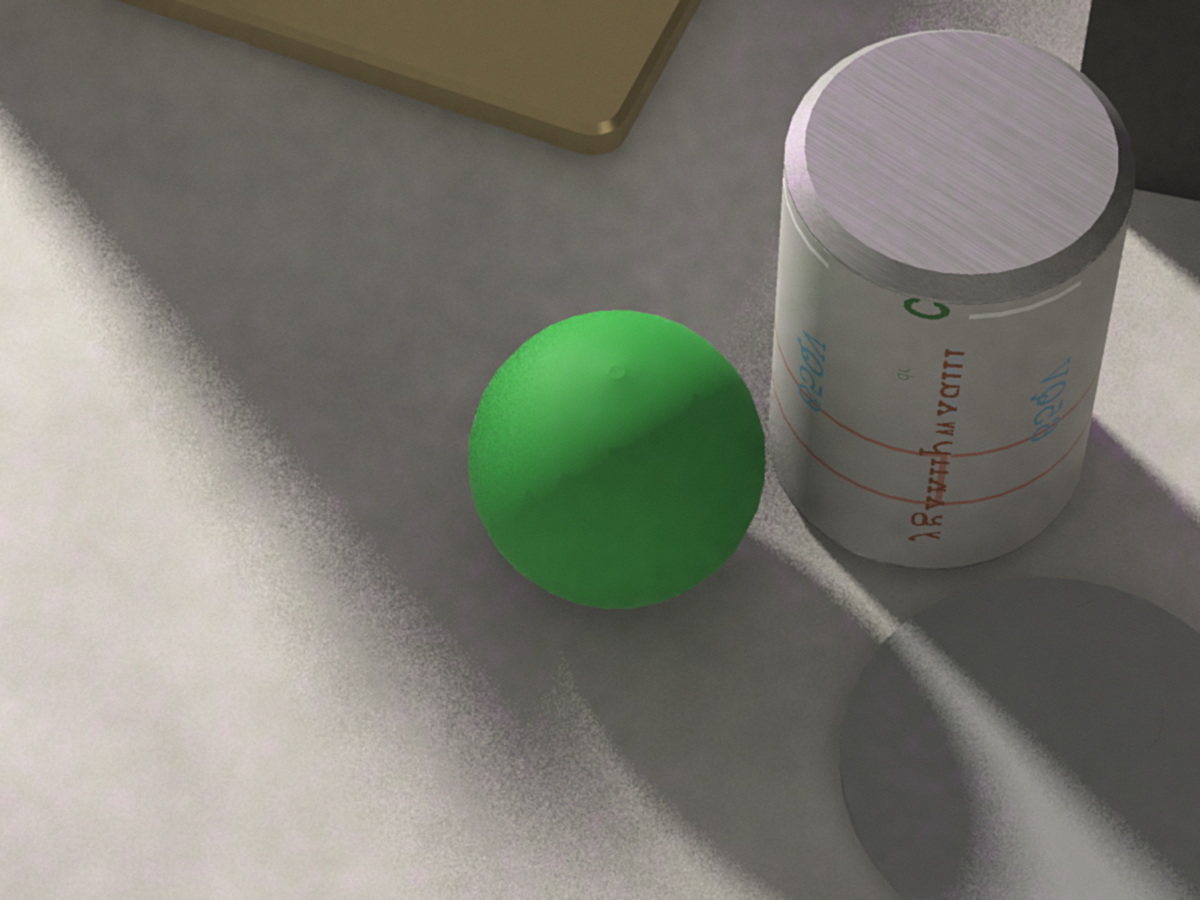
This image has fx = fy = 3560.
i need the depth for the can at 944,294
73.0 centimetres

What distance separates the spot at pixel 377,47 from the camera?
89.4 centimetres

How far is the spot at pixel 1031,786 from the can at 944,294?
12.0 centimetres

